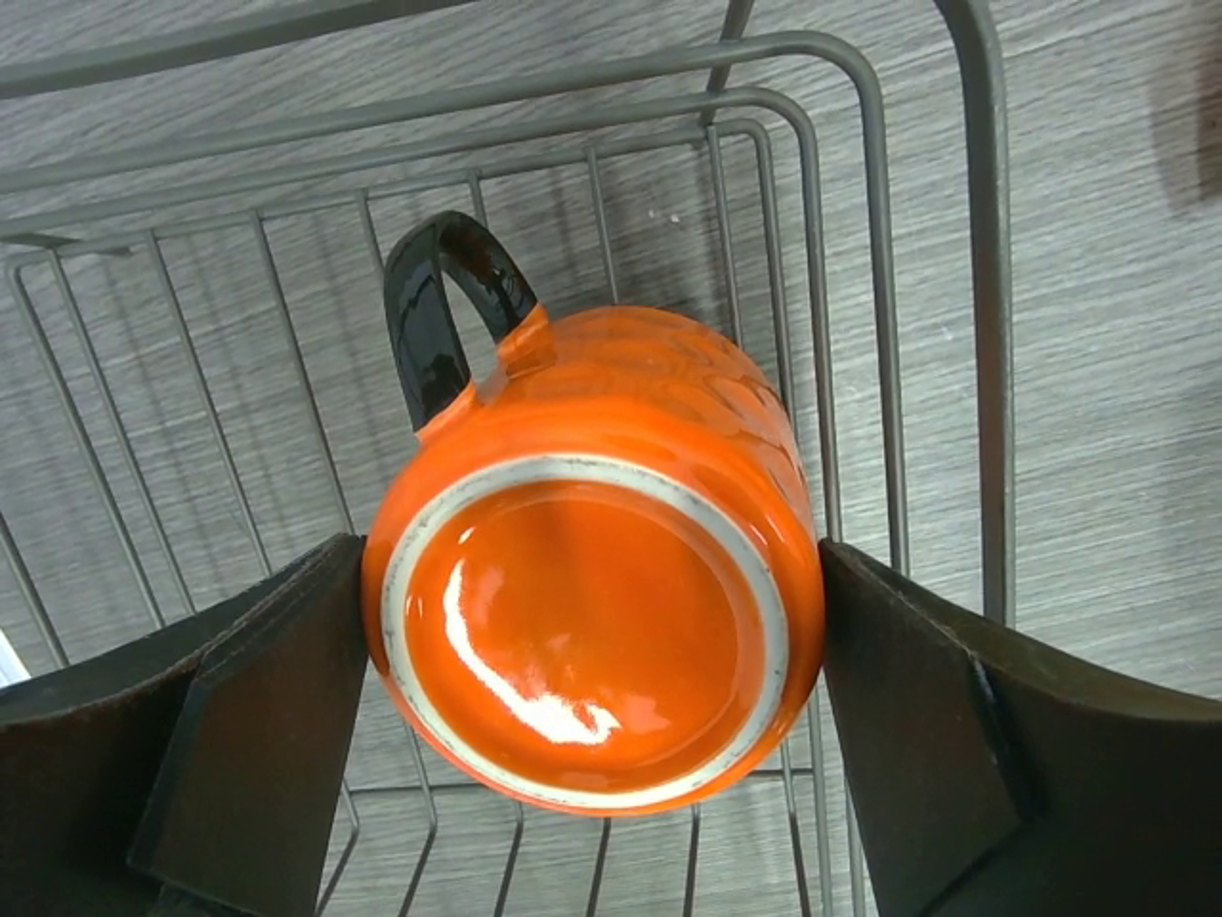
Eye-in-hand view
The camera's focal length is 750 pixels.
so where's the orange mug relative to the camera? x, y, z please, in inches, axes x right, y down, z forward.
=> (-0.1, 0.8, 4.8)
